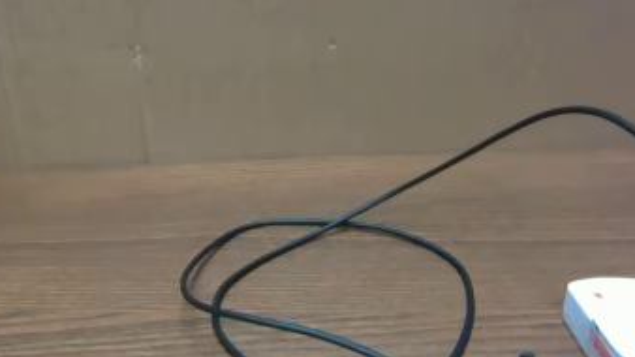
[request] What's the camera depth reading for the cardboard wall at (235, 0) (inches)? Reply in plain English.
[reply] It's 23 inches away.
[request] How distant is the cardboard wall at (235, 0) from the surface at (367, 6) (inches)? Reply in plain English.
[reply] About 5 inches apart.
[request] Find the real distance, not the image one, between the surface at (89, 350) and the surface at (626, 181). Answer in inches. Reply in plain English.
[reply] 19 inches or so.
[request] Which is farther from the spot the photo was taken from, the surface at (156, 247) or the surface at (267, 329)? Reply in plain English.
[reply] Probably the surface at (156, 247).
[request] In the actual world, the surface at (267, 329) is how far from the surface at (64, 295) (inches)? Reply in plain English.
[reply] 6 inches
